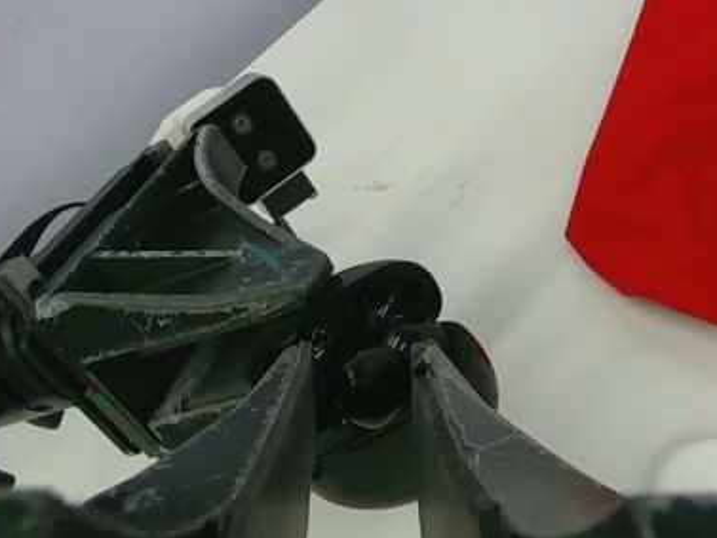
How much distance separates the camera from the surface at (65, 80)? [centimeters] 67.2 cm.
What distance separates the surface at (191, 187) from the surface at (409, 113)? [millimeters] 347 mm.
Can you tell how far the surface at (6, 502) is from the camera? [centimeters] 3.4 cm.
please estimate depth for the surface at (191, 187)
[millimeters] 231 mm.
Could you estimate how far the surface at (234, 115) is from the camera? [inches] 11.5 in.
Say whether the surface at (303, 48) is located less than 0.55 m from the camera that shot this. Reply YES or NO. NO.
